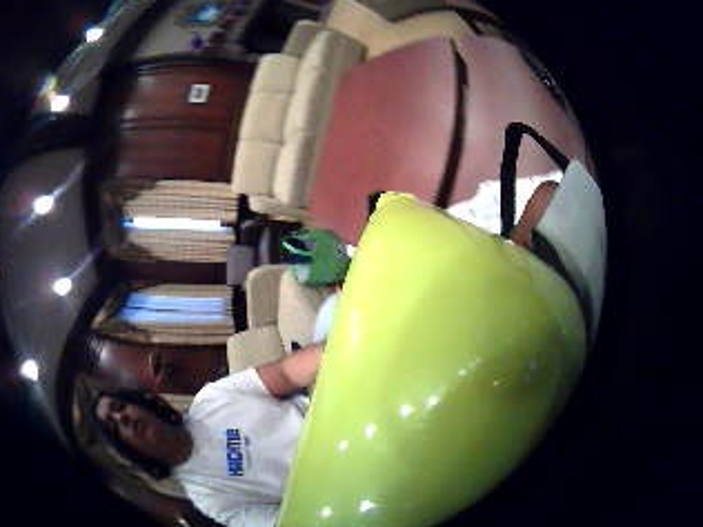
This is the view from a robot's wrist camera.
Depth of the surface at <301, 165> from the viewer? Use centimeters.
105.2 cm

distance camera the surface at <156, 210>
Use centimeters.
165.6 cm

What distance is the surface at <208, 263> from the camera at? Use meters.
2.774 m

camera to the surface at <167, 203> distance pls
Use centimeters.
175.3 cm

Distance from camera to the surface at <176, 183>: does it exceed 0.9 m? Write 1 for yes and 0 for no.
1

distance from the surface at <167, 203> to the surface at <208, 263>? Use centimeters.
149.0 cm

